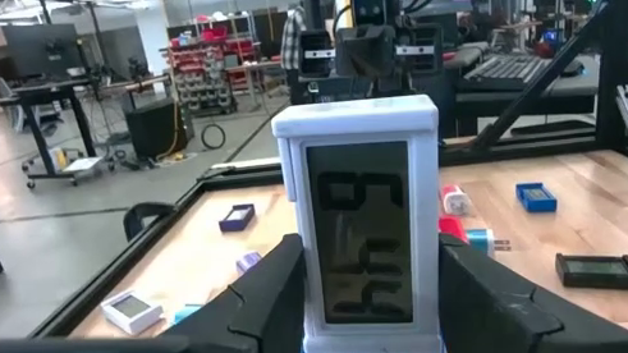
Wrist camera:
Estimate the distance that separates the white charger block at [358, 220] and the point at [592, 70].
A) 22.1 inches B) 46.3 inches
B) 46.3 inches
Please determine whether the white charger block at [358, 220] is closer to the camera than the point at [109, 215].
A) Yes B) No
A) Yes
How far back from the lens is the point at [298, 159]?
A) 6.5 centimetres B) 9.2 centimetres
B) 9.2 centimetres
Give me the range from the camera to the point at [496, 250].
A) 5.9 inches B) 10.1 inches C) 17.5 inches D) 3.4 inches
C) 17.5 inches
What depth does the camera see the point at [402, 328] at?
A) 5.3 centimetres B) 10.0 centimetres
B) 10.0 centimetres
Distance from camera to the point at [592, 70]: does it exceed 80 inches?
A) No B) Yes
A) No
